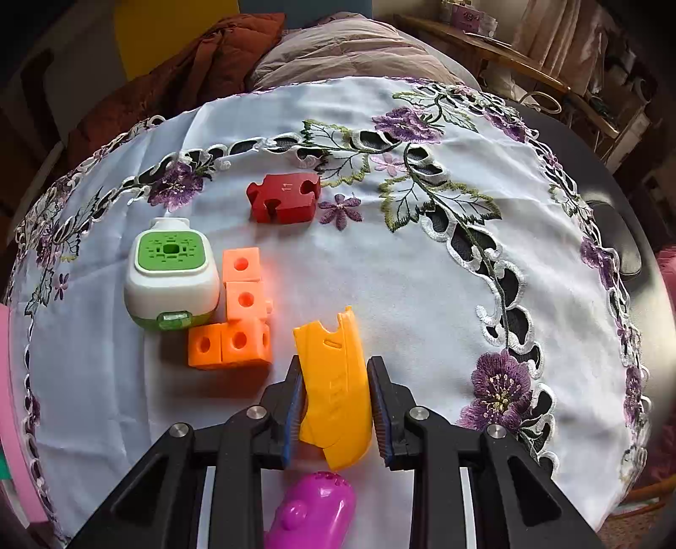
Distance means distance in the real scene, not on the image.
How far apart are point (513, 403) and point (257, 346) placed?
14.1 centimetres

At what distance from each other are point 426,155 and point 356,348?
0.546 ft

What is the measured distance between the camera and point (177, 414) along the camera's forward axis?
113mm

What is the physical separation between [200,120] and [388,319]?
0.271 metres

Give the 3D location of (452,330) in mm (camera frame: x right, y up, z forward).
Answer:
(63, -19, 131)

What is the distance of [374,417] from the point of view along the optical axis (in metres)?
0.090

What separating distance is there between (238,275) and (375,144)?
151 mm

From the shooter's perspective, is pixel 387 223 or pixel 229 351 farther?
pixel 387 223

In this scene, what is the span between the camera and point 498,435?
61mm

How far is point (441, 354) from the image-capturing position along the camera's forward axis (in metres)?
0.126

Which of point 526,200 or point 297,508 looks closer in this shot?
point 297,508

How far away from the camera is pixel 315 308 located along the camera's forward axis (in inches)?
5.43

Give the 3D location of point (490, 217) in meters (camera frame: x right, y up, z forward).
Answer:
(0.113, 0.057, 0.159)

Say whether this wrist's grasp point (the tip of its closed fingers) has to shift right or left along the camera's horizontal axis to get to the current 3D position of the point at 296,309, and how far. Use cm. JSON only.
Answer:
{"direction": "left", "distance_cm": 2.2}

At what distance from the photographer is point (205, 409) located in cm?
11.5

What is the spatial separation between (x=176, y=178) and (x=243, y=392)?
0.593 ft

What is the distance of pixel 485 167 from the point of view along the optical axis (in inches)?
7.02

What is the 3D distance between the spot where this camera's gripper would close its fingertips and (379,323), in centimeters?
3.1

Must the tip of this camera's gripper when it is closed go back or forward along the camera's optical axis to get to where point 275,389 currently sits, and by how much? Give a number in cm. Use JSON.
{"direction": "back", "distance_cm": 3.8}

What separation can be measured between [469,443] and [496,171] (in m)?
0.216

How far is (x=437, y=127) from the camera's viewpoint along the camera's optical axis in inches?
7.75

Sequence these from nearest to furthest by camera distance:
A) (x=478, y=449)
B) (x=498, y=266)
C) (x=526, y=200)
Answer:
(x=478, y=449), (x=498, y=266), (x=526, y=200)

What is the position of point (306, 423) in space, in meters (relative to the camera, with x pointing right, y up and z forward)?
(-0.012, -0.050, 0.093)

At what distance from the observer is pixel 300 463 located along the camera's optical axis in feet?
0.351

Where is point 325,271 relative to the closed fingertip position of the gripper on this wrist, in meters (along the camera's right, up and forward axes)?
(-0.007, 0.050, 0.016)

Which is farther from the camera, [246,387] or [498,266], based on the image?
[498,266]

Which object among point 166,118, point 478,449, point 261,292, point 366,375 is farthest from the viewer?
point 166,118
